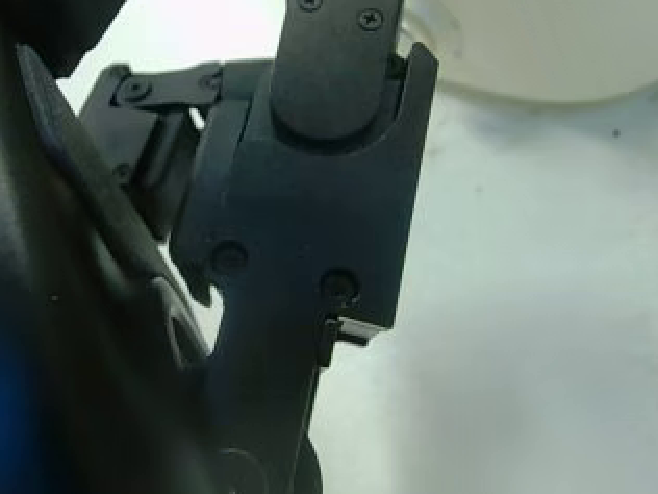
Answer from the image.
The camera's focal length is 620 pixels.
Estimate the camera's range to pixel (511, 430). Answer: I'd estimate 3.6 inches.
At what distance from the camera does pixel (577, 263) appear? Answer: Pixel (577, 263) sits about 4.0 inches away.
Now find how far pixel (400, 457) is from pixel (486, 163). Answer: 2.1 inches or so.
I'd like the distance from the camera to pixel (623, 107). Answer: Somewhere near 4.4 inches.
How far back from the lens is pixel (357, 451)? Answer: 4.0 inches.
